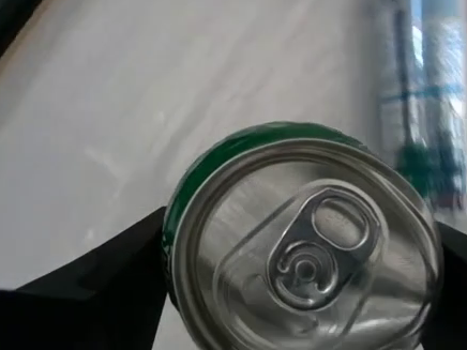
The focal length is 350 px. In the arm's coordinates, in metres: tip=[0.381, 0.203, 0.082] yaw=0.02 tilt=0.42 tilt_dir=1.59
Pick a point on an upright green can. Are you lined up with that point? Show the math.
Upright green can: at (303, 254)
Going straight down, the gripper lands at: (273, 220)
Error right in the picture: about 0.003 m
Error up in the picture: about -0.004 m
Picture right, in the arm's axes = (cos(yaw), sin(yaw)) = (cos(0.02), sin(0.02)) = (1.000, 0.020)
Picture up, in the arm's axes = (-sin(yaw), cos(yaw)) = (-0.020, 1.000)
Move = error right * picture right + error up * picture up = 0.003 * (1.000, 0.020) + (-0.004) * (-0.020, 1.000) = (0.003, -0.004) m
New position = tip + move = (0.381, 0.203) + (0.003, -0.004) = (0.384, 0.199) m
Distance to move = sqrt(0.003^2 + (-0.004)^2) = 0.005 m
Lined up (within 0.02 m)? 0.005 < 0.02, so yes
